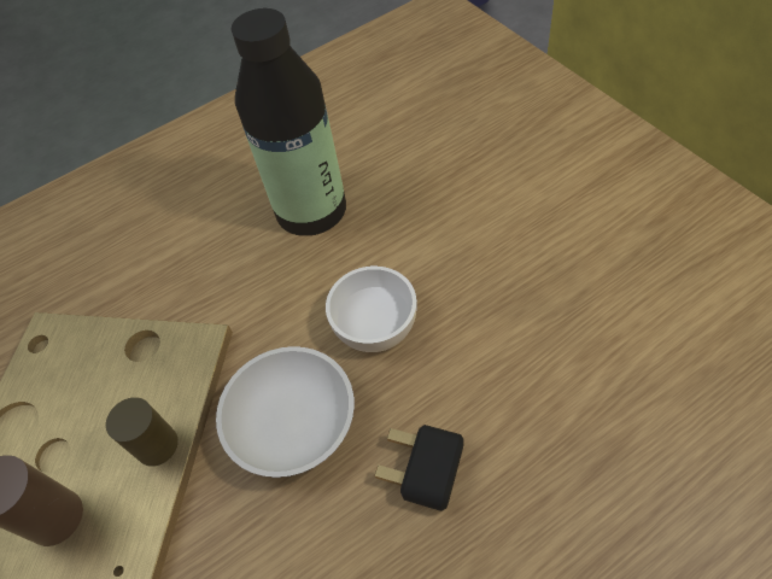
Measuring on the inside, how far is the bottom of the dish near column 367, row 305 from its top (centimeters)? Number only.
1.6
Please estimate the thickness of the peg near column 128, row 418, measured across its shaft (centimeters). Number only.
2.5
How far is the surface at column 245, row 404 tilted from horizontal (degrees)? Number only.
41
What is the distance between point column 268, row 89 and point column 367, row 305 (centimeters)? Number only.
14.5
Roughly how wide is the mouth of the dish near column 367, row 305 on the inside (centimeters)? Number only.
5.2
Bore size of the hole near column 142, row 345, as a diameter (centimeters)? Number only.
2.3
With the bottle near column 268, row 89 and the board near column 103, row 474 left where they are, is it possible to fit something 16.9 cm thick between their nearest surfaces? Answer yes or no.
No
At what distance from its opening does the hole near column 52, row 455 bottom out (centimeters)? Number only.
0.5
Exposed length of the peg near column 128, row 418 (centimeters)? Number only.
3.8
